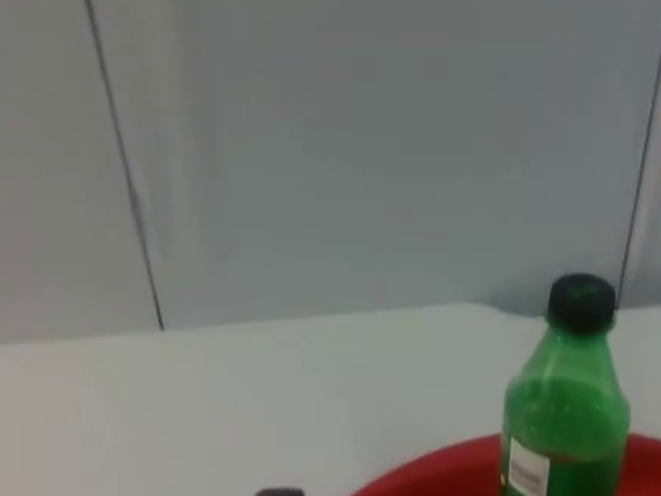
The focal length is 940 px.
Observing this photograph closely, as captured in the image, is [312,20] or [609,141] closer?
[312,20]

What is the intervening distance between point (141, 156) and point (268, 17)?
0.14 meters

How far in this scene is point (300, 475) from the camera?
2.118 feet

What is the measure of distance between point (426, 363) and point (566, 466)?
0.29 m

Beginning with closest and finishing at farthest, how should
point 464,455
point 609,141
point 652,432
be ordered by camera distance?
1. point 464,455
2. point 652,432
3. point 609,141

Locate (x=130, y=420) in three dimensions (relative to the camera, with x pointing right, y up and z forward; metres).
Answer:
(-0.149, -0.129, 0.697)

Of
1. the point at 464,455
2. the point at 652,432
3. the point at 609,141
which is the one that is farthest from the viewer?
the point at 609,141

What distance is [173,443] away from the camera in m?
0.67

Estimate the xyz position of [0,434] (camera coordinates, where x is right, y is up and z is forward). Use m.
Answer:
(-0.242, -0.137, 0.689)

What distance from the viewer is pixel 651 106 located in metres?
0.70

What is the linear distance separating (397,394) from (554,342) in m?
0.28

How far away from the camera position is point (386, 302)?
0.79m

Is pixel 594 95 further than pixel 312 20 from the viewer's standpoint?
Yes

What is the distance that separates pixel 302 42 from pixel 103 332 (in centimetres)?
29.9

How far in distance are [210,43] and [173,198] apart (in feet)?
0.41

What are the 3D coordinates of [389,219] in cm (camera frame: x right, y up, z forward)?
(4.6, 2.2, 73.6)

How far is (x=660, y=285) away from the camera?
2.671ft

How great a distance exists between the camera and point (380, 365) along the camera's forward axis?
0.74 meters

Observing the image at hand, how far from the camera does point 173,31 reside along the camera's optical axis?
2.051 ft

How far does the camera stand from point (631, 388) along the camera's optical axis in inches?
27.77

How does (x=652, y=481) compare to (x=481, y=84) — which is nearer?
(x=652, y=481)

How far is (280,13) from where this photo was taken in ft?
2.05

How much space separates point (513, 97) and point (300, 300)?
23.7cm
